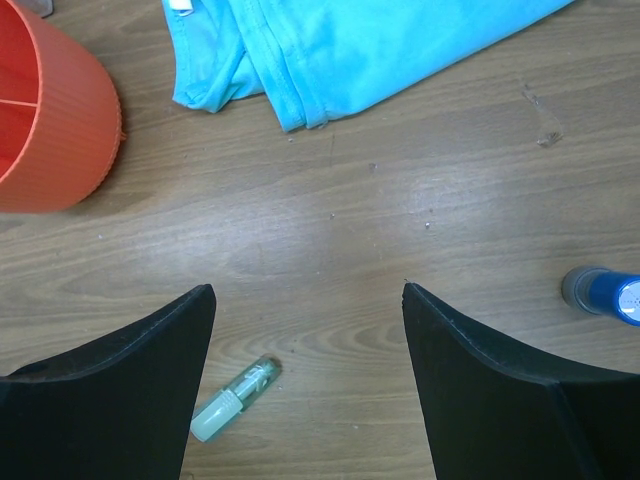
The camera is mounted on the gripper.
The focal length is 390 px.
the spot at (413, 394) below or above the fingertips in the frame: below
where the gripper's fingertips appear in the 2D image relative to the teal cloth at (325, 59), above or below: below
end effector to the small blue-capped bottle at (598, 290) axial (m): 0.043
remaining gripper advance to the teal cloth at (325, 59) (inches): 8.0
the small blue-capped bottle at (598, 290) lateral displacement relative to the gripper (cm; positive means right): 16.8
